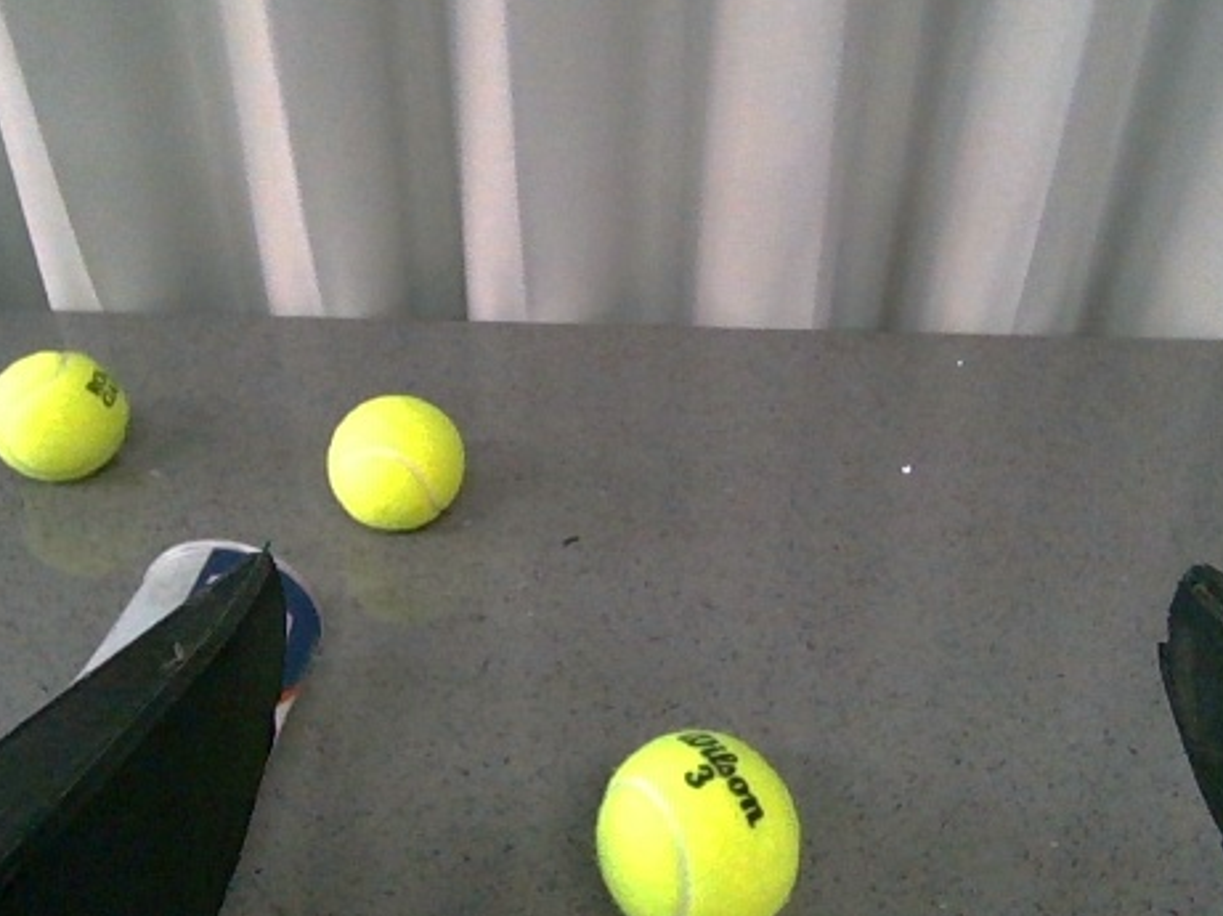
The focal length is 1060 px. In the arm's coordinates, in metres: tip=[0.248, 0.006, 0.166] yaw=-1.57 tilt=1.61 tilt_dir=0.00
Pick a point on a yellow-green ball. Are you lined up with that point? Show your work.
Yellow-green ball: at (693, 837)
Going straight down, the gripper lands: below the image
Gap right in the image ≈ 0.010 m
Gap up in the image ≈ 0.141 m
Image right, in the arm's axes = (cos(yaw), sin(yaw)) = (cos(-1.57), sin(-1.57)) = (0.001, -1.000)
Image up, in the arm's axes = (-sin(yaw), cos(yaw)) = (1.000, 0.001)
Move = gap right × image right + gap up × image up = 0.010 × (0.001, -1.000) + 0.141 × (1.000, 0.001) = (0.141, -0.010) m
Goal = tip + move = (0.248, 0.006) + (0.141, -0.010) = (0.389, -0.004) m
Length of the move = √(0.141² + (-0.010)²) = 0.141 m
Lined up (within 0.02 m)? 0.141 ≥ 0.02, so no
